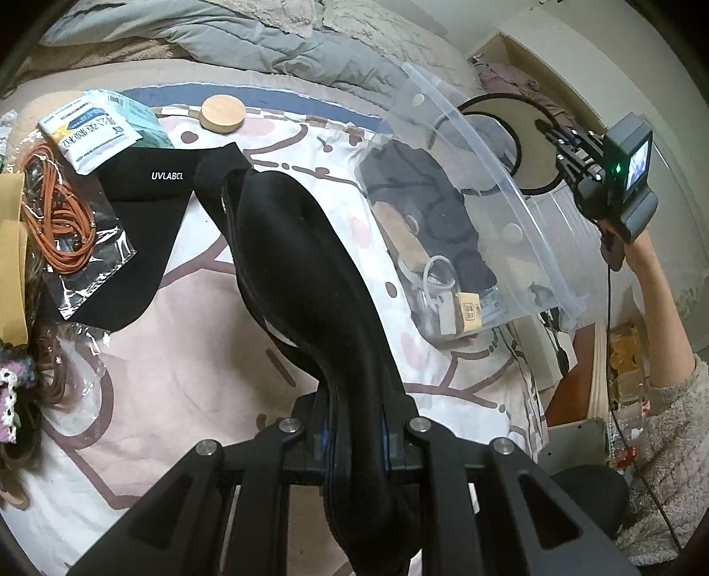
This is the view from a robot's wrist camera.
Prompt: The surface at (163, 171) vs the surface at (370, 145): is the first one farther from the camera?
Response: No

Prompt: I want to know how far the surface at (381, 401) is from the camera. Use m. No need to be exact.
Response: Maybe 0.09 m.

Prompt: Looking at this photo, is the surface at (570, 179) or the surface at (155, 200) farther from where the picture was taken?
Response: the surface at (570, 179)

Prompt: The surface at (381, 401) from the surface at (370, 145), distance? Use m. No need to be exact.
Response: approx 0.41 m

Prompt: how about the surface at (500, 454), is it farther than 0.1 m from the camera
Response: No

Prompt: Range to the surface at (286, 392)? Use m. No need to be exact.
Response: It's about 0.22 m away.

